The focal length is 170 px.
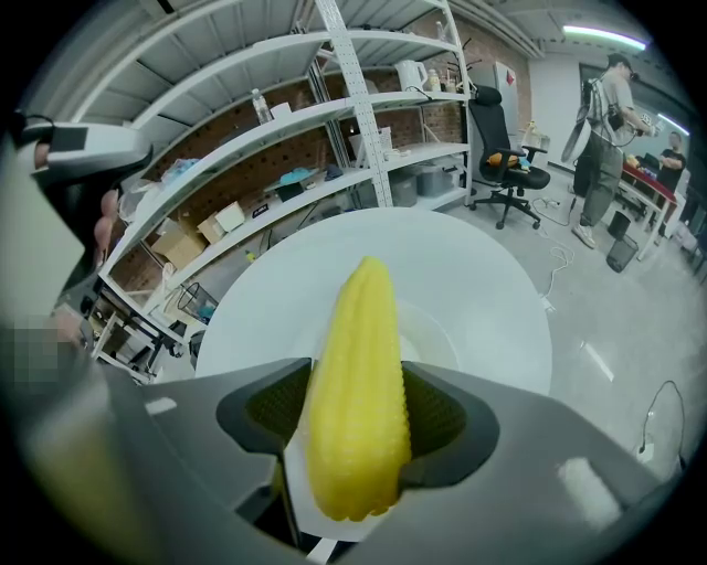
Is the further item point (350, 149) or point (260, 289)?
point (350, 149)

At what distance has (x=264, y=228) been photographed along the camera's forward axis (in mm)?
1369

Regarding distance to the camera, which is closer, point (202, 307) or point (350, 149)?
point (202, 307)

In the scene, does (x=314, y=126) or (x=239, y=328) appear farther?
(x=314, y=126)

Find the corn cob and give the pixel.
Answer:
(358, 365)

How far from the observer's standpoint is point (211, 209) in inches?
42.34

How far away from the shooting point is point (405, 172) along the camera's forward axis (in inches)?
43.57

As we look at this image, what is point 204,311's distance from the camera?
35.74 inches

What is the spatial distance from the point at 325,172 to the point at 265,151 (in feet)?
1.681

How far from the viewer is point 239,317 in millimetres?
244

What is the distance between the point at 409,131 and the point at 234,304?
197.4cm

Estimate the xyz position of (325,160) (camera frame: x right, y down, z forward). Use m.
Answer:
(-0.247, -1.030, 1.248)

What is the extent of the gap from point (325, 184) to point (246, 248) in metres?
1.012

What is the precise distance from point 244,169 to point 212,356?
1.445m

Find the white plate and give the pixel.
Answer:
[475, 331]

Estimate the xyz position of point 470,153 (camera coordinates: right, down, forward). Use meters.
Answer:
(0.957, -1.037, 1.007)

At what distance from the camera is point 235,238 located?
792 mm

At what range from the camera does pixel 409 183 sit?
3.564 feet

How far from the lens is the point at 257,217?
0.828 m

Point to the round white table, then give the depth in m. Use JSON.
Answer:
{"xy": [485, 247], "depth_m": 0.190}
